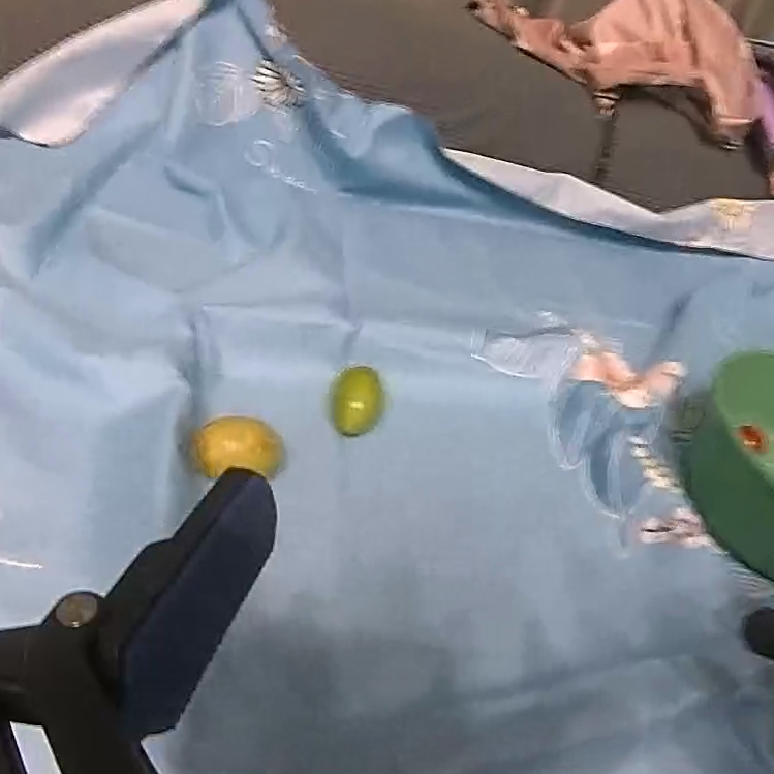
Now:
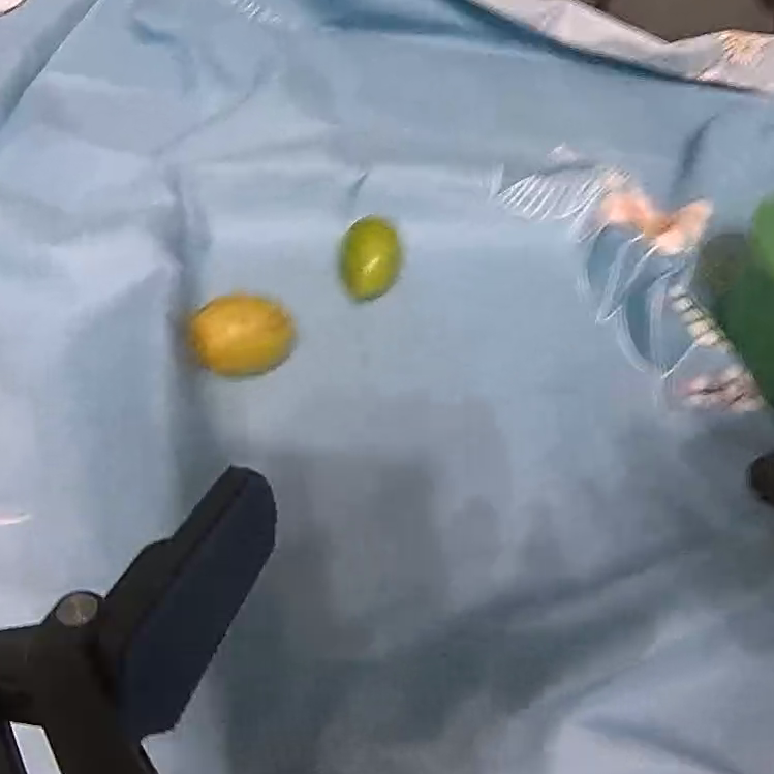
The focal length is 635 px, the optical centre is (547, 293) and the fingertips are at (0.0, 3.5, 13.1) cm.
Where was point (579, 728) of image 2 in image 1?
out of view
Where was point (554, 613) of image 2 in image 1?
[507, 719]
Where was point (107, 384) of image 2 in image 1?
[120, 473]
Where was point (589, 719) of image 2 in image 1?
out of view
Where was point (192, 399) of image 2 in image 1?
[191, 497]
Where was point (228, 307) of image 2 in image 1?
[229, 426]
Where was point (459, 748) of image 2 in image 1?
out of view
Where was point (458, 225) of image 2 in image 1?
[439, 378]
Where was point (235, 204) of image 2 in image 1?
[244, 343]
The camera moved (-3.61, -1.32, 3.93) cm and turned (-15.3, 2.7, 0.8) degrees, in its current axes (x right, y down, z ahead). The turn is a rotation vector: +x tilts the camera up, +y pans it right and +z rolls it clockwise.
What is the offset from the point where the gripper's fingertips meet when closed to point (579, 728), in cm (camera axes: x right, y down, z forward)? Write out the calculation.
Same point in image 1: out of view, so can't triangulate
Estimated depth ~ 18.9 cm
Right of the camera ~ 1.1 cm
Down from the camera ~ 15.6 cm
Offset = (right, down, depth) - fingertips = (1.1, 15.6, 18.9) - (0.0, 3.5, 13.1) = (1.1, 12.1, 5.8) cm
Would the fingertips close on that exact spot? no
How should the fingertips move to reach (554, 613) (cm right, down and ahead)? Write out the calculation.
Same point in image 1: (507, 719)
Lens distortion: too large to triangulate
Estimated depth ~ 22.4 cm
Right of the camera ~ 0.3 cm
Down from the camera ~ 12.4 cm
Offset = (right, down, depth) - fingertips = (0.3, 12.4, 22.4) - (0.0, 3.5, 13.1) = (0.3, 8.9, 9.3) cm
Would the fingertips close on that exact spot? no
